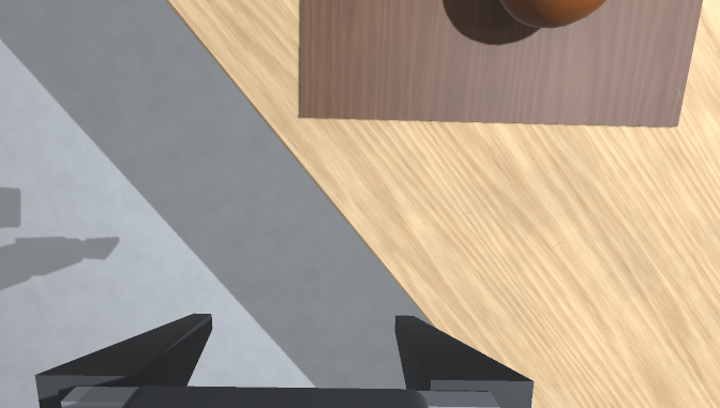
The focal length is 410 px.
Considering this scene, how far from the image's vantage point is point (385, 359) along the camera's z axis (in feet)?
3.791

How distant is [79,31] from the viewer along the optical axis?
95.2 centimetres

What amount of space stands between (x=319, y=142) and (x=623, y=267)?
0.672ft

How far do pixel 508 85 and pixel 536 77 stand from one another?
0.016 metres

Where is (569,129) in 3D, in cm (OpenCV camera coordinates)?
(12.2, -4.4, 25.1)

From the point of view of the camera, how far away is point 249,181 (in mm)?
1041

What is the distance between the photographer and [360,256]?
3.589ft

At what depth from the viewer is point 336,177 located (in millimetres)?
250

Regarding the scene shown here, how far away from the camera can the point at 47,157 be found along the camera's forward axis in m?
1.003

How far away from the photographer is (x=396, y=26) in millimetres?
232

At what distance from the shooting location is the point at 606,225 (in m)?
0.264

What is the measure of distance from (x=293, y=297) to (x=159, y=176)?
18.68 inches

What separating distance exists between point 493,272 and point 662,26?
16.5cm

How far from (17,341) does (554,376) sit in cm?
139.7

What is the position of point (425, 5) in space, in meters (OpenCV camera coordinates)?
(0.035, -0.109, 0.231)

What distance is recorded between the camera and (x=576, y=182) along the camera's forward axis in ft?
0.845

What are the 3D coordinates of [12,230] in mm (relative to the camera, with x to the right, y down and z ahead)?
(-931, 72, 1034)
